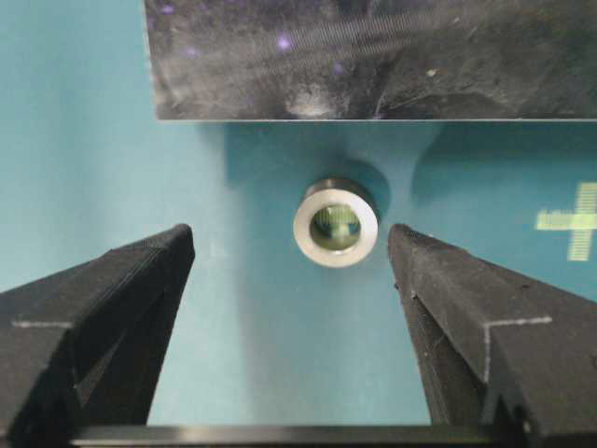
**Say how far the metal plate near (373, 55) is from the washer near (336, 225).**
6.1 cm.

**Depth to the washer near (336, 225), please.**
18.8 cm.

**Which has more distance from the camera: the metal plate near (373, 55) or the surface at (379, 380)?**
The surface at (379, 380).

**need distance the surface at (432, 320) to the surface at (516, 154)**
6.9 cm.

**Camera distance of the surface at (464, 332)?**
10.3 cm.

**Quick one: depth of the surface at (516, 154)?**
17.3 cm.

